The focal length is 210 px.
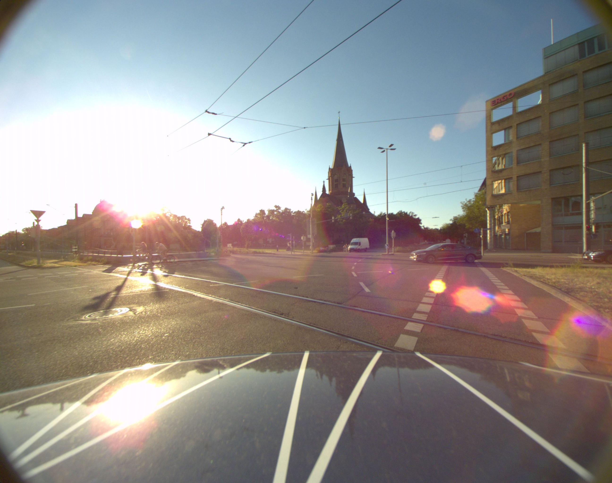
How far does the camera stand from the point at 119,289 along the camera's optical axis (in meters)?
8.37

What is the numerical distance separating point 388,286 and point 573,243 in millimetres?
34210

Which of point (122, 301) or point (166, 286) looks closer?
point (122, 301)

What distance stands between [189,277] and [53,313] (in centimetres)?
544

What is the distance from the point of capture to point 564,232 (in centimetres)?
2629

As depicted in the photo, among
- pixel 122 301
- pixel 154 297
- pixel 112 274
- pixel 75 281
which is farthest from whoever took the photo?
pixel 112 274

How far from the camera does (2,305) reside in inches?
246

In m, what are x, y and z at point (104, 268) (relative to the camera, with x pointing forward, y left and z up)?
(16.08, 15.18, -1.85)

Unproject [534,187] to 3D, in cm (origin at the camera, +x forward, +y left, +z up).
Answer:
(2790, -2951, 726)

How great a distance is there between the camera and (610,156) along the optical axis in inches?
914

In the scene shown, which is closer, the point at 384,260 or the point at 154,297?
the point at 154,297

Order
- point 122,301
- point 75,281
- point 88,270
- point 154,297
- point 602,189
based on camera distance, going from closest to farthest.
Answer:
point 122,301
point 154,297
point 75,281
point 88,270
point 602,189

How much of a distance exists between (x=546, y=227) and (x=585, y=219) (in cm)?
532

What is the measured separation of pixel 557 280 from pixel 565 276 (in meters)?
1.08

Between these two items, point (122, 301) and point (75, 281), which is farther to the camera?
point (75, 281)

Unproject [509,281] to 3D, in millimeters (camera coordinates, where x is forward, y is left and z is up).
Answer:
(8509, -8020, -1467)

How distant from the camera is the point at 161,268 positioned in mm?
15391

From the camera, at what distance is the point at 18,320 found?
16.4ft

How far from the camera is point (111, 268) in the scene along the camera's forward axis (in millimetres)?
16406

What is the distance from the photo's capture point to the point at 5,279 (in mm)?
11571

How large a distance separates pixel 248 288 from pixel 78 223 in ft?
115

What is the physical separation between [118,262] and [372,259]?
23.7m

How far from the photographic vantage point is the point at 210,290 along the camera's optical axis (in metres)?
7.78
